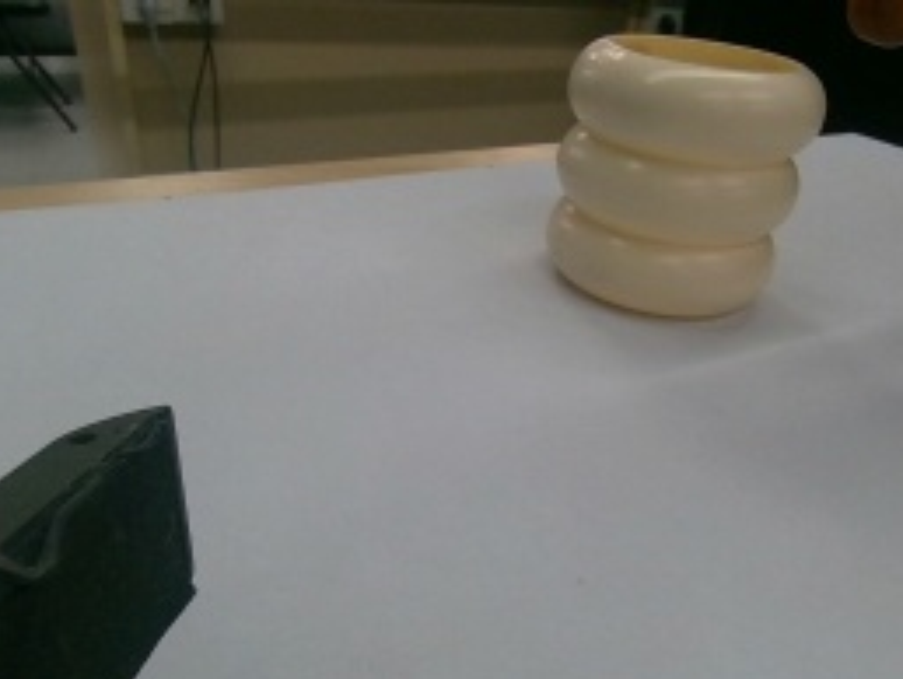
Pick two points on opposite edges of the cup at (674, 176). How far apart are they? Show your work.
Physical span ≈ 9.9 cm
Edges: (556, 158), (795, 195)
Span in the image = √((795 - 556)² + (195 - 158)²) = 242 px
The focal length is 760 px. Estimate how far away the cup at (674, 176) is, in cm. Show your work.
Distance = focal length · physical span / span in the image = 760 · 9.9 / 242 = 31.1 cm
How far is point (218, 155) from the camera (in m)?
1.503
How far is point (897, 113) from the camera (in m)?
0.819
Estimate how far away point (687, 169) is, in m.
0.293
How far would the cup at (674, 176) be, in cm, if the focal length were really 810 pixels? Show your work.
Distance = focal length · physical span / span in the image = 810 · 9.9 / 242 = 33.1 cm
